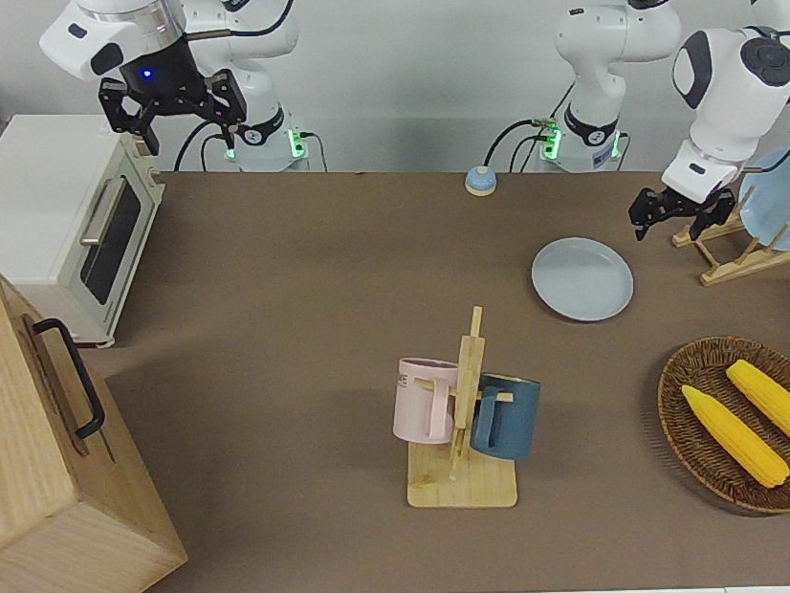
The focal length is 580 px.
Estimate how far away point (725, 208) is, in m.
0.90
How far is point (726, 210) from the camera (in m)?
0.91
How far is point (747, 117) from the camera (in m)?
0.71
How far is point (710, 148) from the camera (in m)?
0.77
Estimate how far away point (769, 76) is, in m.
0.68
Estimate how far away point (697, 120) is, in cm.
78.5
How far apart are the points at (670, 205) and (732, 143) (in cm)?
15.4
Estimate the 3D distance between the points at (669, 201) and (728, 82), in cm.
21.3
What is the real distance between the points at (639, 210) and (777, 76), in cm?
27.2
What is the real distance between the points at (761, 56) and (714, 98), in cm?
6.6
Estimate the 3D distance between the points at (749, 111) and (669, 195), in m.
0.19
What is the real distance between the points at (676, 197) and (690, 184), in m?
0.09
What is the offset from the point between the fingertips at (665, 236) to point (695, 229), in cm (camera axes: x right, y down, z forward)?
4.5, -1.2, -1.4
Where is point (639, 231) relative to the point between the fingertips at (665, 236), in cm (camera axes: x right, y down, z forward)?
-5.1, -0.6, -2.3
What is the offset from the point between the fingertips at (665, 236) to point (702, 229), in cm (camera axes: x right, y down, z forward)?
4.9, -1.0, -2.9
